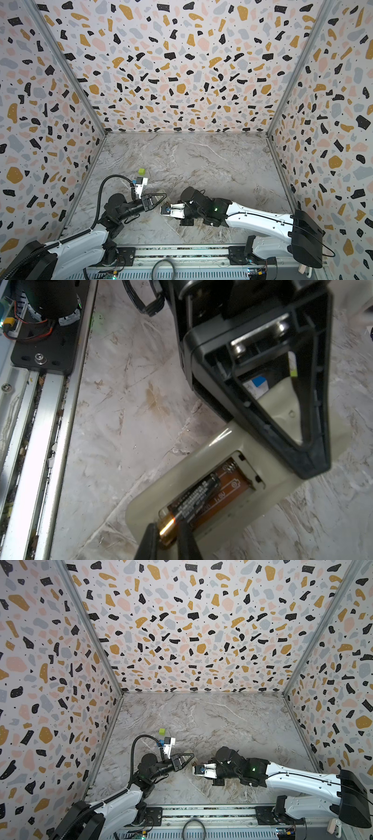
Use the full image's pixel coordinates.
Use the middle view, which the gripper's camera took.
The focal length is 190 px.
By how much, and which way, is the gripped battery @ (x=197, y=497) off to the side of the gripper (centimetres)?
1.7 cm to the right
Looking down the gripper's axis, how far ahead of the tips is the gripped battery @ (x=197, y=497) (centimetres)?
1.4 cm
